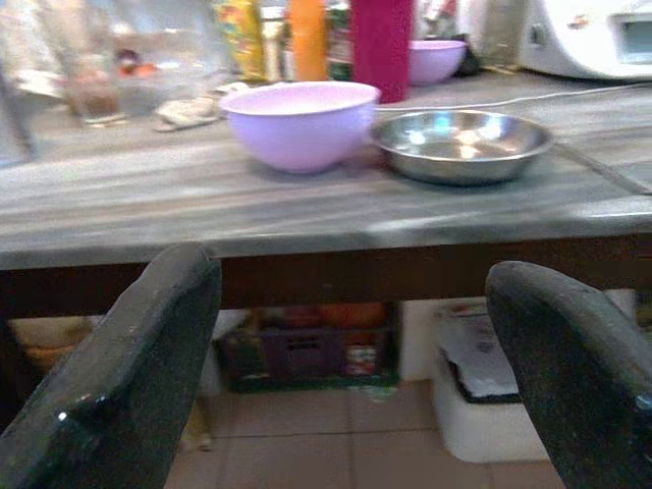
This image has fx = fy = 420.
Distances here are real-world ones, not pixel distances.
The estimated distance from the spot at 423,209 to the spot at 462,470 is 0.771 m.
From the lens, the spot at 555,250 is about 0.294 m away.
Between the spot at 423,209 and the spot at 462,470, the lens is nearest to the spot at 423,209.
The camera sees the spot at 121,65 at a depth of 0.692 m.
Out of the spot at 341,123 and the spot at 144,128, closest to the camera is the spot at 341,123.
